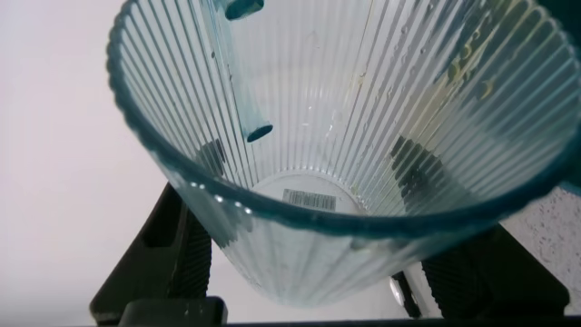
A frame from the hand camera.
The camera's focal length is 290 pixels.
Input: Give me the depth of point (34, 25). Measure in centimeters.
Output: The depth is 31.6 centimeters.
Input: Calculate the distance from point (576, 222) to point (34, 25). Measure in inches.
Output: That's roughly 21.6 inches.
